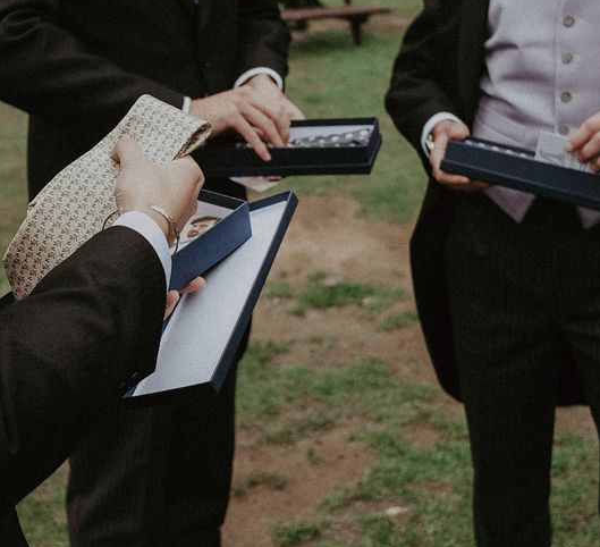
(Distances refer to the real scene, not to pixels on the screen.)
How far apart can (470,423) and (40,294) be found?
158 cm

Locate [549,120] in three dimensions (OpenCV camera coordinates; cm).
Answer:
(55, -34, 226)

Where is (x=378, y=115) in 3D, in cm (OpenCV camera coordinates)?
(62, -125, 816)

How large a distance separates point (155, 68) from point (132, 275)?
4.52 ft

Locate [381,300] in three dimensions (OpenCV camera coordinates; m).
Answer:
(0.40, 0.13, 5.09)

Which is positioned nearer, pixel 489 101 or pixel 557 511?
pixel 489 101

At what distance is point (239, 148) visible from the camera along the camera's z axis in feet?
7.28

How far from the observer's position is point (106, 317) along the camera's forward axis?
1.23 m

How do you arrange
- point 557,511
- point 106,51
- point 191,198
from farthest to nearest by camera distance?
point 557,511, point 106,51, point 191,198

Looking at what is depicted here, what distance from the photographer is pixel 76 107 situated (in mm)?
2340

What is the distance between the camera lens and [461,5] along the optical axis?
8.01 feet

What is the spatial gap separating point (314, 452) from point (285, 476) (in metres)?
0.17

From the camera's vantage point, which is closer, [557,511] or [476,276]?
[476,276]

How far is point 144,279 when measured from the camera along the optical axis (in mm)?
1281

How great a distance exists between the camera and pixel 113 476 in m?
2.50

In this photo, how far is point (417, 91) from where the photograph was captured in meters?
2.55

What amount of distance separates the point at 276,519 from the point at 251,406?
0.79 m

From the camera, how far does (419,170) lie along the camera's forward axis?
22.8ft

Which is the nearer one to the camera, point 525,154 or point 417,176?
point 525,154

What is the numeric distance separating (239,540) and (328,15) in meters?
8.33

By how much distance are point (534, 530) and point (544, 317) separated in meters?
0.62

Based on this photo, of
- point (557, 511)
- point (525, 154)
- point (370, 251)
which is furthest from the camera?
point (370, 251)

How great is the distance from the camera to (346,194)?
6599mm
